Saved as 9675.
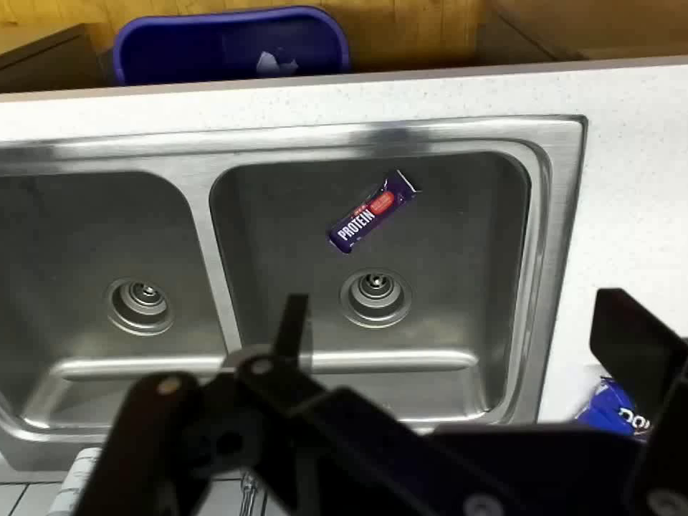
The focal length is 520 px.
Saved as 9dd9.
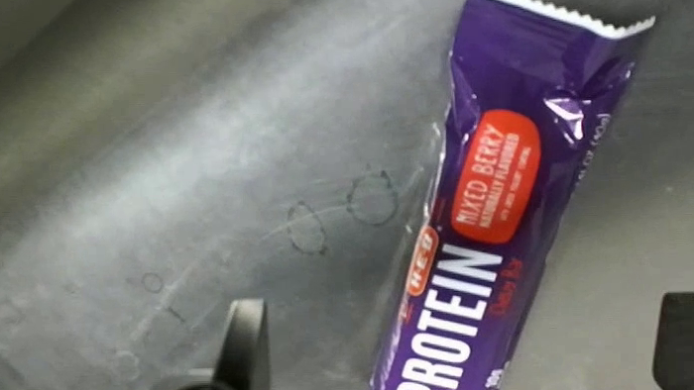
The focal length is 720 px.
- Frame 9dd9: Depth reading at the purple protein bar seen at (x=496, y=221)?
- about 0.200 metres
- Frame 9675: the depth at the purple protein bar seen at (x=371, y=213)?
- about 0.718 metres
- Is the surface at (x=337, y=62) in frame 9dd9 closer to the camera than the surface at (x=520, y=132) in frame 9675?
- yep
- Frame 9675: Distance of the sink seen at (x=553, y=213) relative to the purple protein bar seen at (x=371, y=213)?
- about 0.242 metres
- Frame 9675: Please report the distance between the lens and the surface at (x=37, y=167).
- about 0.571 metres
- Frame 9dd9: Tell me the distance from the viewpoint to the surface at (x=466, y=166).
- about 0.196 metres
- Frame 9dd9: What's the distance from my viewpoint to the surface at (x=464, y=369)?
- about 0.218 metres
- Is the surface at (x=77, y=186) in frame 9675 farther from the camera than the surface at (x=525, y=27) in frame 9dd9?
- yep
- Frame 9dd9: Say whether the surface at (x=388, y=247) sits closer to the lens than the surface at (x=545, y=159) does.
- nope
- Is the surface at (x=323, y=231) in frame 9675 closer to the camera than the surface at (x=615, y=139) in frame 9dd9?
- nope
